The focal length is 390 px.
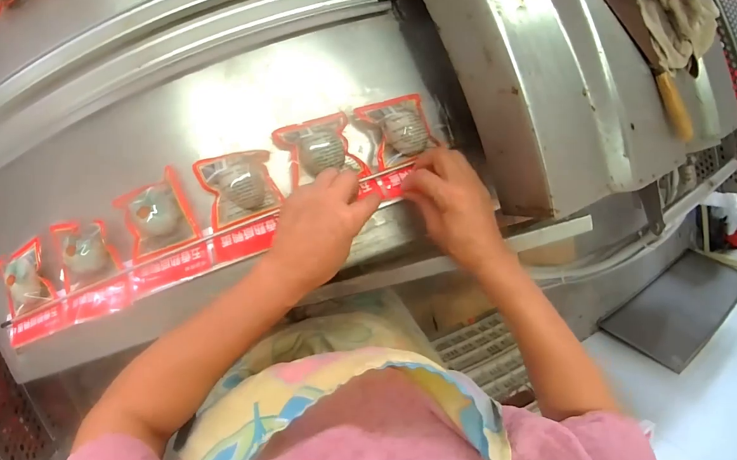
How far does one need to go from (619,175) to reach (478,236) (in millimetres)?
181

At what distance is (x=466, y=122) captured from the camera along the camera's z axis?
47.6 centimetres

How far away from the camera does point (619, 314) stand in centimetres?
166.0

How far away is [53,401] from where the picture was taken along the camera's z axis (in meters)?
0.55

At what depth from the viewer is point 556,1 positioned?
31.9 centimetres

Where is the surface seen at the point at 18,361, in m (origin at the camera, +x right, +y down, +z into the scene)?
(-0.468, 0.176, 0.348)

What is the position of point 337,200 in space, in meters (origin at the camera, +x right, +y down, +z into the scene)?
(-0.027, -0.026, 0.345)

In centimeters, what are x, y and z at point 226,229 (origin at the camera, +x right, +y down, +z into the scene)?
(-14.7, -0.1, 39.0)

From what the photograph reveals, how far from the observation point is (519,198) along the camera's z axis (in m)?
0.39

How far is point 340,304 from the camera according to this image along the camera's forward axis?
0.55 metres

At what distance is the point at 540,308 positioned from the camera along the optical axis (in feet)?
1.12

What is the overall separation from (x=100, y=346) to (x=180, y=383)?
0.25 m

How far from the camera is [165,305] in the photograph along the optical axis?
434mm

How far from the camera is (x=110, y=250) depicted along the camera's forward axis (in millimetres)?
363
